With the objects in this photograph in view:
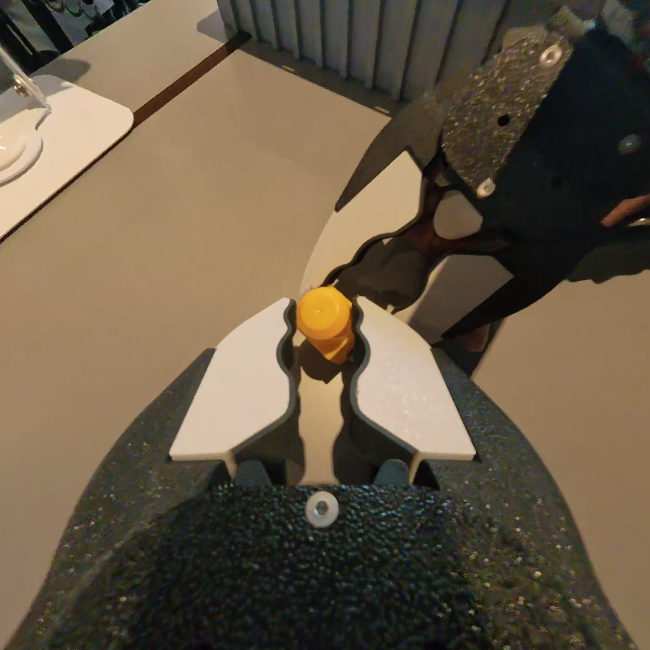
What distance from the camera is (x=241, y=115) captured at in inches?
10.81

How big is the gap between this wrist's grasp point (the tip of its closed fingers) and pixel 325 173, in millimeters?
159

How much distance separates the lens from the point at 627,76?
8.7 centimetres

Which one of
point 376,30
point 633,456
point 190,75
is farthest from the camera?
point 190,75

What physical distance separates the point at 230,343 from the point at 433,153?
113mm

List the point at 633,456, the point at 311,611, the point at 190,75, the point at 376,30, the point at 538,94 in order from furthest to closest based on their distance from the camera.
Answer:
the point at 190,75, the point at 376,30, the point at 633,456, the point at 538,94, the point at 311,611

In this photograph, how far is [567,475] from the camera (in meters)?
0.154

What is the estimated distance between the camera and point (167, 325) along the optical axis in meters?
0.197

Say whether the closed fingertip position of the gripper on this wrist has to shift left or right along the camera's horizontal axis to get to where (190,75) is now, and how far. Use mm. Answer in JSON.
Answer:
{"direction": "left", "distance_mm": 149}

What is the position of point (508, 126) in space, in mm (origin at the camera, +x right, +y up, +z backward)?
(69, 74, -102)

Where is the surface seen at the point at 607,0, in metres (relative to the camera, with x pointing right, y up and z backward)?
(0.077, 0.089, -0.075)

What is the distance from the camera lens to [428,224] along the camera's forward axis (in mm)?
153

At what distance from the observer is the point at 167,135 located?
0.268 metres

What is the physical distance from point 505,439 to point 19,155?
0.419 m

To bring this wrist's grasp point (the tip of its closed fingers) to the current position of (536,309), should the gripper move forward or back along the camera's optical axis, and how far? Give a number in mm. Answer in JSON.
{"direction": "forward", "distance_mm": 47}

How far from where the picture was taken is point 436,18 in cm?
21.0

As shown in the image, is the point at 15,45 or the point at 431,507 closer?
the point at 431,507

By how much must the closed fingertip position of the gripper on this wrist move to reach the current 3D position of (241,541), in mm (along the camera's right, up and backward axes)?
(-13, -47, 98)

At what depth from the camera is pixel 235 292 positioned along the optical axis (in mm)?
205

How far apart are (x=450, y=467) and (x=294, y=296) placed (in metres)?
0.159

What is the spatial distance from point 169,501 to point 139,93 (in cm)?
40.9

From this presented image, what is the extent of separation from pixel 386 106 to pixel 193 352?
0.293 meters

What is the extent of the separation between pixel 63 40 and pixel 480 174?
2079 mm

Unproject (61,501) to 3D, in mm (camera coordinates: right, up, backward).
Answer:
(-154, -103, -159)

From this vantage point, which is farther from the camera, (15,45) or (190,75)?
(15,45)

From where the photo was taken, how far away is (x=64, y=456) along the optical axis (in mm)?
168
